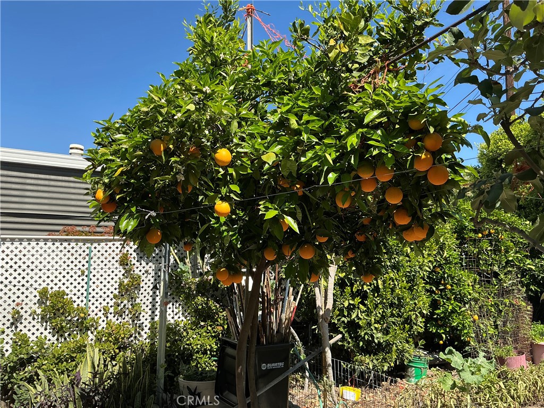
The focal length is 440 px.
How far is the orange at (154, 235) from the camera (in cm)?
226.9
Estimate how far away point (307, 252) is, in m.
2.115
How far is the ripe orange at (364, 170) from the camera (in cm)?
202.6
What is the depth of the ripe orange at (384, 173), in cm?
191.7
